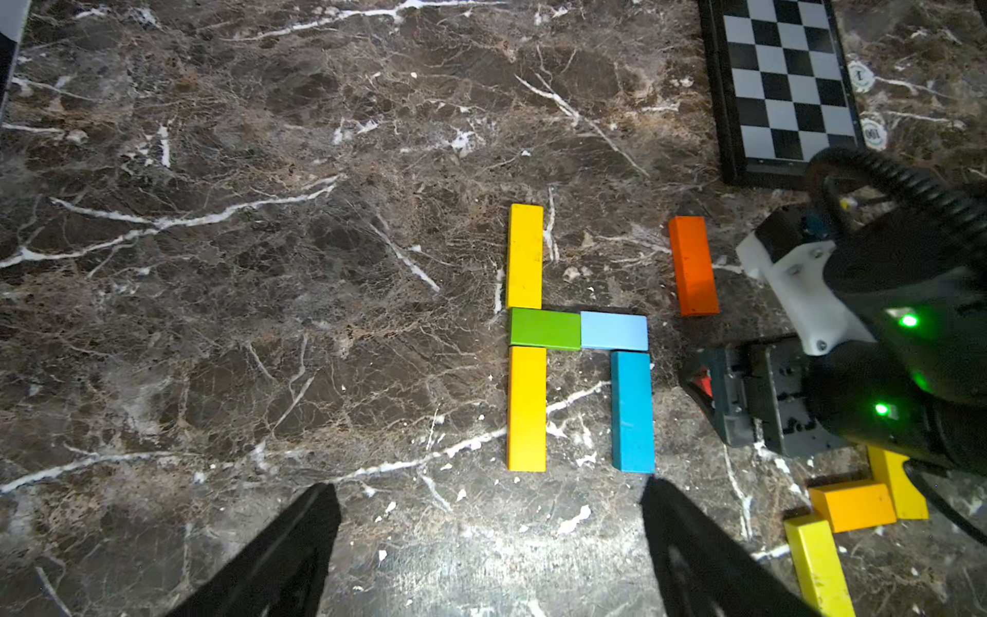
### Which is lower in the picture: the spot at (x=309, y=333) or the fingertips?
the fingertips

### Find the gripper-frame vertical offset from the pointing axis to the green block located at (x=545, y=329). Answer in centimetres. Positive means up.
-6.6

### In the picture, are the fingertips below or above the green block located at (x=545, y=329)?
below

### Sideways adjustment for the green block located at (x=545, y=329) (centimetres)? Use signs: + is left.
-5.1

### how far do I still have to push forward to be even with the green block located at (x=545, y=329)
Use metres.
0.189

